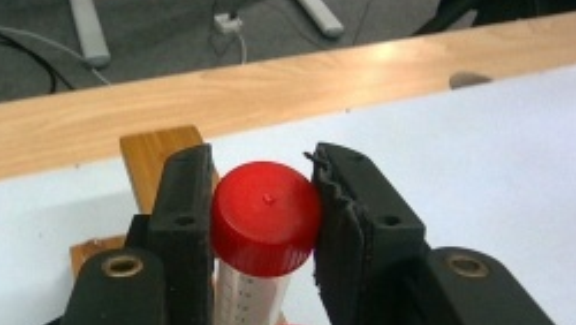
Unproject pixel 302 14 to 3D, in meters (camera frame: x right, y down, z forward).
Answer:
(0.043, -0.486, 1.681)

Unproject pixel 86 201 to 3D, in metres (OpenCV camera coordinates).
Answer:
(-0.119, 0.023, 0.283)

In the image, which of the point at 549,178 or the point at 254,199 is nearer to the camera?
the point at 254,199

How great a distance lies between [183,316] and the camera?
0.077 metres

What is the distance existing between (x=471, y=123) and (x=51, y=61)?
1234 mm

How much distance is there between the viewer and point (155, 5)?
62.07 inches

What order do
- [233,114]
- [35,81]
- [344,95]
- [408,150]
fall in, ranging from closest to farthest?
[408,150]
[233,114]
[344,95]
[35,81]

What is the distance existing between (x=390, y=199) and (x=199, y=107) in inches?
12.64

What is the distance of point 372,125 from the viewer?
38.0 centimetres

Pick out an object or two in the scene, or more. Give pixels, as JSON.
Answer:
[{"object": "clear plastic test tube", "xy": [259, 250]}]

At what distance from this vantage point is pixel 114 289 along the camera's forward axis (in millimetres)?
62

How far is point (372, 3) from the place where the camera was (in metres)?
1.816

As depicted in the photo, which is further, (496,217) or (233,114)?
(233,114)

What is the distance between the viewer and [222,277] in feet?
0.324

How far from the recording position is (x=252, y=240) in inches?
3.41

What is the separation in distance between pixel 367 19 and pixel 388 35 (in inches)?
3.97

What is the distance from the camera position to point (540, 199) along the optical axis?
35.8 centimetres

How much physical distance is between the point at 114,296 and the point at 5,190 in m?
0.260
